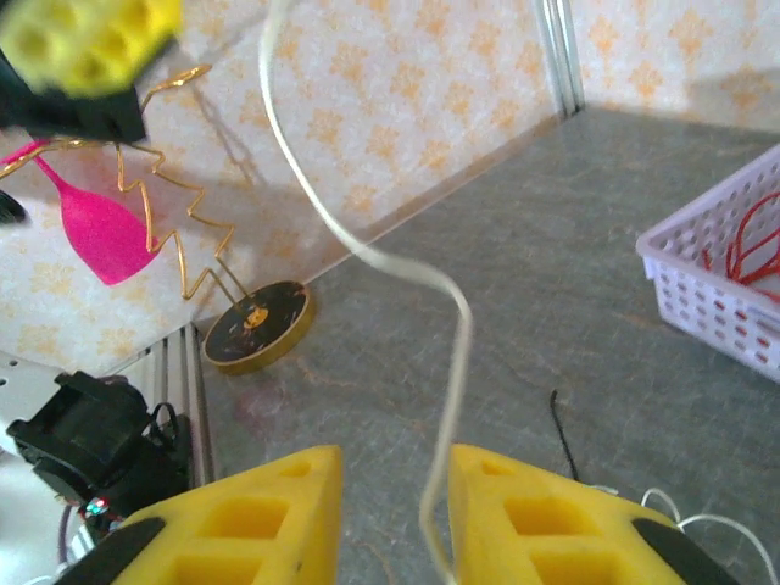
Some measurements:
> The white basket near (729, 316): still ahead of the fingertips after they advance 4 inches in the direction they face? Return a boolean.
True
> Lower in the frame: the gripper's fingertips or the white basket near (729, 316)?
The gripper's fingertips
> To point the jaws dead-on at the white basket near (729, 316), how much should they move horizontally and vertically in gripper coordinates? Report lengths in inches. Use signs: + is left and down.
(-9, 3)
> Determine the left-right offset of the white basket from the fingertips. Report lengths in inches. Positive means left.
-9
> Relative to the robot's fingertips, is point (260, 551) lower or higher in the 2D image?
Lower
